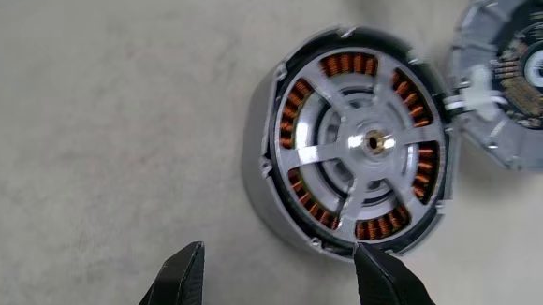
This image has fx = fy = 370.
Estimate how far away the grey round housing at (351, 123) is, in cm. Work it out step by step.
Actual size ~ 8.4 cm
Opposite edges: (337, 257), (362, 29)
Size in the image = sqrt((362 - 337)**2 + (257 - 29)**2) = 229 px
Depth = focal length * actual size / size in the image = 370 * 8.4 / 229 = 13.6 cm
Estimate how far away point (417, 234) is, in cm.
13.9
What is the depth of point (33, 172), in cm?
10.9
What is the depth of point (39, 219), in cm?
10.8
